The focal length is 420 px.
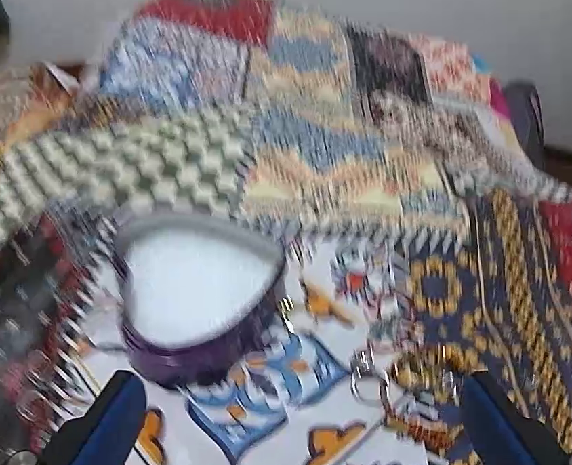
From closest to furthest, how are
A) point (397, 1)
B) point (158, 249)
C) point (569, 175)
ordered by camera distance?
1. point (158, 249)
2. point (397, 1)
3. point (569, 175)

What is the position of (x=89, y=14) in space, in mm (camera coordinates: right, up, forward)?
(-732, 822, 1277)

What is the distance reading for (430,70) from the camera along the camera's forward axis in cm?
70.5

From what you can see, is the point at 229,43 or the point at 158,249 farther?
the point at 229,43

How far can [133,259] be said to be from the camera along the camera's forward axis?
0.743ft

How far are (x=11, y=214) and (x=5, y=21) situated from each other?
1.469 metres

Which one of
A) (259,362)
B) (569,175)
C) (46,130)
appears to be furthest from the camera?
(569,175)

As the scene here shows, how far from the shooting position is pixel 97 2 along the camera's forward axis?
1.248m

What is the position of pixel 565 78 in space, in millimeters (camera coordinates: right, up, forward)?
(1224, 710, 1455)

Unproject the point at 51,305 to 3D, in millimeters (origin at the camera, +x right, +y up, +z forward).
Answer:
(-150, -44, 233)

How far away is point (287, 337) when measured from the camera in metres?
0.227

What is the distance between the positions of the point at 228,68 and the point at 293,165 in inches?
14.88

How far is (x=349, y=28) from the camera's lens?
74.6 cm

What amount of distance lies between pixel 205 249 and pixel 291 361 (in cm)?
8.2

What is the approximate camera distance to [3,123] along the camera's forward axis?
2.470ft

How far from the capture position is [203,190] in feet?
0.988

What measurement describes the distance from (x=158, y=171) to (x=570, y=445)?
1.107 feet

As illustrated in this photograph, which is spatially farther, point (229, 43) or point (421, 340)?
point (229, 43)

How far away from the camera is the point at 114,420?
0.283 feet

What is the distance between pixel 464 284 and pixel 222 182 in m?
0.192

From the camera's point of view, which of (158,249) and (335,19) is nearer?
(158,249)

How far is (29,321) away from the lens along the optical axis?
22.2 centimetres

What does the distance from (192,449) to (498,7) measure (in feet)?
5.599
